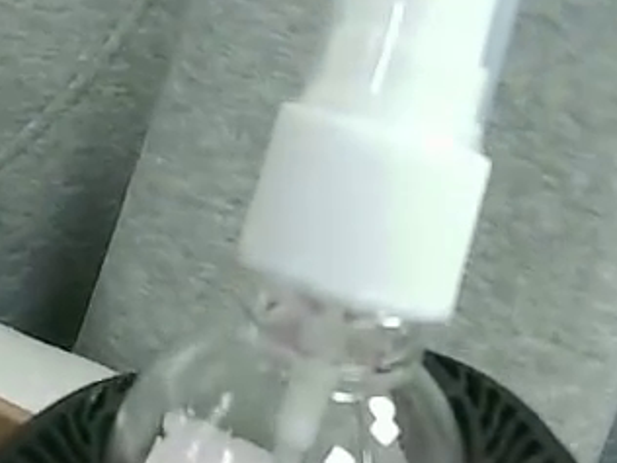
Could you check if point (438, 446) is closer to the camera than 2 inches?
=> no
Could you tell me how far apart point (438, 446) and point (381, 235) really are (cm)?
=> roughly 2.7 centimetres
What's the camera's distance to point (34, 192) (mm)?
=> roughly 302 millimetres
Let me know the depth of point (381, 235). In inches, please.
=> roughly 3.7 inches
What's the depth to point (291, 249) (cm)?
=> roughly 9.4 centimetres
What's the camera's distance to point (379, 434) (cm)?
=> roughly 10.0 centimetres
